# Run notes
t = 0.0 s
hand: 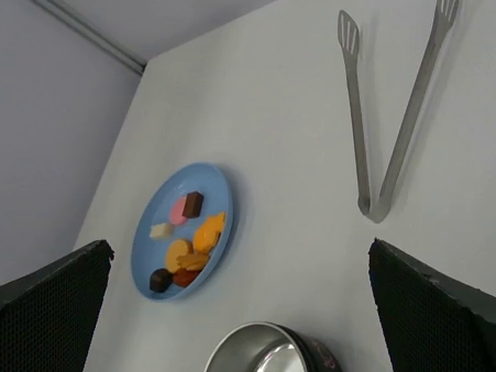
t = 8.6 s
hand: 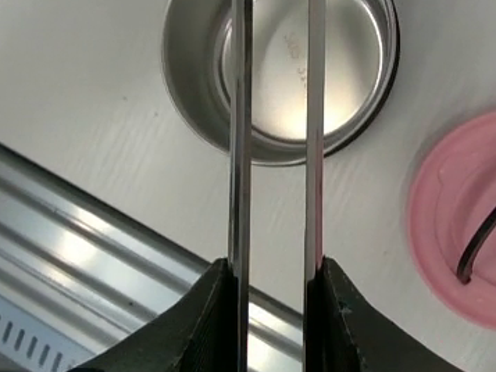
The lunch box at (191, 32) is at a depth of 30 cm.
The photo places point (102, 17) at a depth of 36 cm.
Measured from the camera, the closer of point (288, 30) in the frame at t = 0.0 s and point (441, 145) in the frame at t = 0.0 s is point (441, 145) in the frame at t = 0.0 s.
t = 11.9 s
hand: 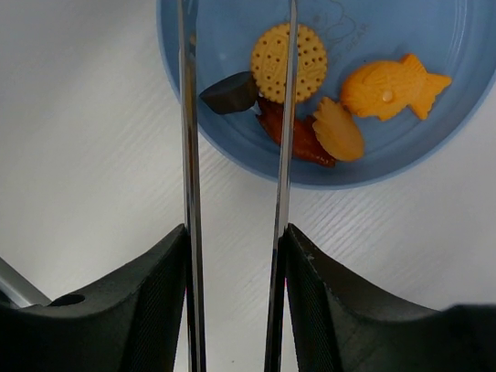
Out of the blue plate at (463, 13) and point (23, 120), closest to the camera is the blue plate at (463, 13).
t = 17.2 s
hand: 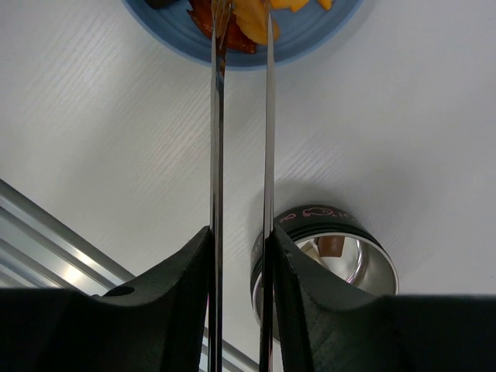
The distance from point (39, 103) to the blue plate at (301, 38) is 22 cm.
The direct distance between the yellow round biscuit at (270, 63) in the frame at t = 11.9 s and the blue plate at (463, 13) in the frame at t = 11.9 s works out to 12 cm.
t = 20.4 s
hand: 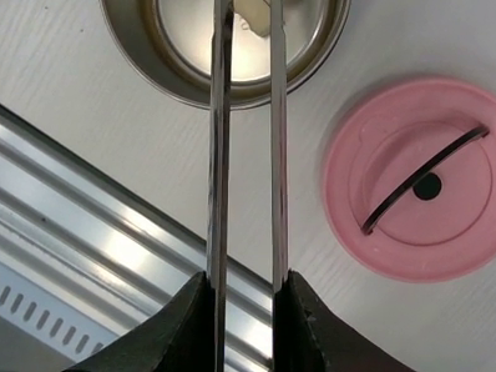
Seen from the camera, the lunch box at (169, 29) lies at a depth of 29 cm.
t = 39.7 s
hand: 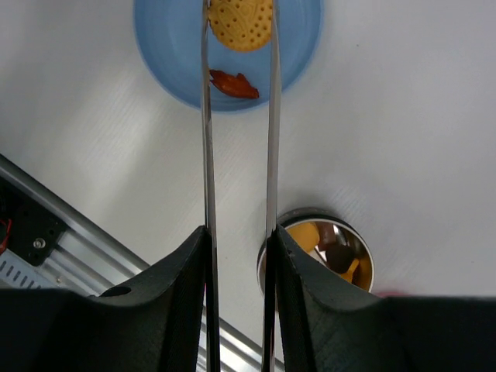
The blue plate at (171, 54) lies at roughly 34 cm from the camera.
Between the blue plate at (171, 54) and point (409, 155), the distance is 30 cm.
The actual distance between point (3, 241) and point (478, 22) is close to 61 cm.
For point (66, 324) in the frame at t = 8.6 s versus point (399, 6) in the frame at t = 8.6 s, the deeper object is point (66, 324) in the frame at t = 8.6 s.
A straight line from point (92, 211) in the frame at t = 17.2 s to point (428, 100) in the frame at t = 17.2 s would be 32 cm long.
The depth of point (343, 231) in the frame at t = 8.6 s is 32 cm.
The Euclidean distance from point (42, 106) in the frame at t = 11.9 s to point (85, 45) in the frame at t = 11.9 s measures 5 cm.
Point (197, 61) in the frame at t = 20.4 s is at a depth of 29 cm.
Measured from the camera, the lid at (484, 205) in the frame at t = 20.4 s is 29 cm away.
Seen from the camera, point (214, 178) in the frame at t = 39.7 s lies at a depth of 37 cm.
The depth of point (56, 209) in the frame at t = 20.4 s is 33 cm.
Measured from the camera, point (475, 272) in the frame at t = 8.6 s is 29 cm away.
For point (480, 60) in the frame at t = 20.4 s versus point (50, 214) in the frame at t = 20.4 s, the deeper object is point (50, 214) in the frame at t = 20.4 s.
